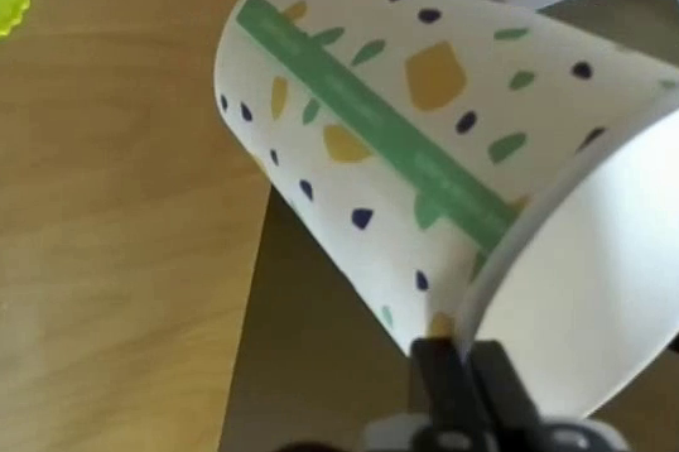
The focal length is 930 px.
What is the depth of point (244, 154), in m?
0.400
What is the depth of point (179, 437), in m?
0.478
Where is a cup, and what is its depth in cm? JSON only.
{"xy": [519, 176], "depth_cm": 15.6}
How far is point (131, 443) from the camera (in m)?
0.447
